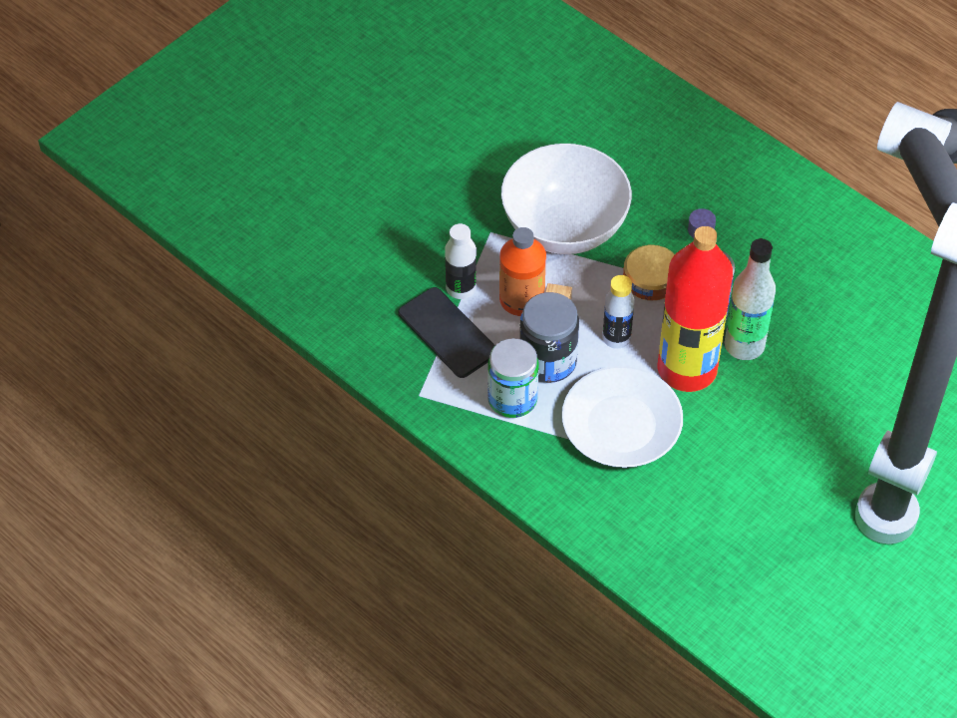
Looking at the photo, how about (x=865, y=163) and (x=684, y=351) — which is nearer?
(x=684, y=351)

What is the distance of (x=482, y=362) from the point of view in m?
3.023

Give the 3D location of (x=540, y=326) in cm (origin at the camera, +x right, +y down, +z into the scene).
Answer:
(8.8, -4.6, 292.2)

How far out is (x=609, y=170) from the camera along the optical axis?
3.165 metres

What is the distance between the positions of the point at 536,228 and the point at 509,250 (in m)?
0.185

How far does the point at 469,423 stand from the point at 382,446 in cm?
78.4

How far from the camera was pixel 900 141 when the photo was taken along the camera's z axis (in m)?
2.532

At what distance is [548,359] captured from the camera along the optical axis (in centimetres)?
295.6

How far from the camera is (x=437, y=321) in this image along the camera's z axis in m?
3.065

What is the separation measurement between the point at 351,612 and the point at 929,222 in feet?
4.554

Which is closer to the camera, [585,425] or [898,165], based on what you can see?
[585,425]

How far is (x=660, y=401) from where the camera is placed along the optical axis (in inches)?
117.22

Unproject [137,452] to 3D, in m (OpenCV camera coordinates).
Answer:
(-0.617, 0.168, 3.731)

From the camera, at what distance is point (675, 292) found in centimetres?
283.4

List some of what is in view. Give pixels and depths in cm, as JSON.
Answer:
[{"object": "bottle", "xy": [695, 313], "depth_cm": 284.5}]

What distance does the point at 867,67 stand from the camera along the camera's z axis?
426.1cm

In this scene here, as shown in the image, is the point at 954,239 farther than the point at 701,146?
No

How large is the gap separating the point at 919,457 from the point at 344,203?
3.286 ft
